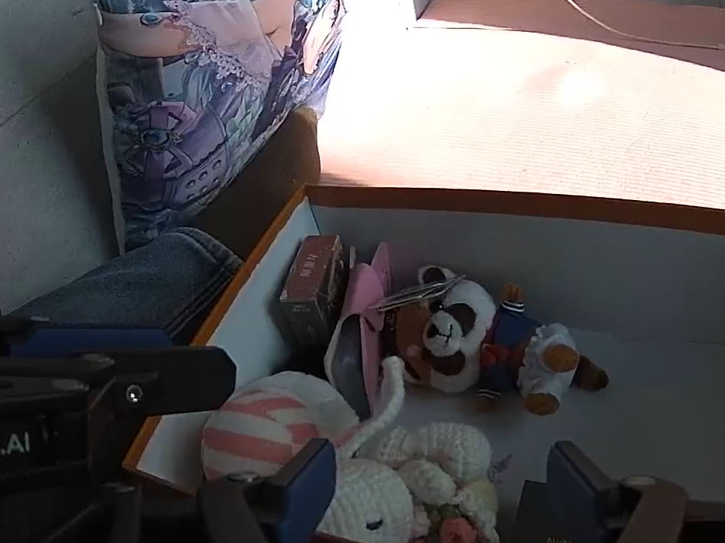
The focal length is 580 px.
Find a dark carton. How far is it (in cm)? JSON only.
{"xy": [313, 287], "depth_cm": 33.4}
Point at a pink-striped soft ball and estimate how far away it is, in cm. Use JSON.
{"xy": [263, 427], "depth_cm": 25.1}
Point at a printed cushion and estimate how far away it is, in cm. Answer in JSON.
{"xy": [224, 48], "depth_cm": 35.4}
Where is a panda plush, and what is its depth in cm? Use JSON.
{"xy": [449, 337], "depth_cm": 34.2}
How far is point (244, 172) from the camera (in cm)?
49.0
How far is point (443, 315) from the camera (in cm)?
34.3
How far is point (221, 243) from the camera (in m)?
0.41
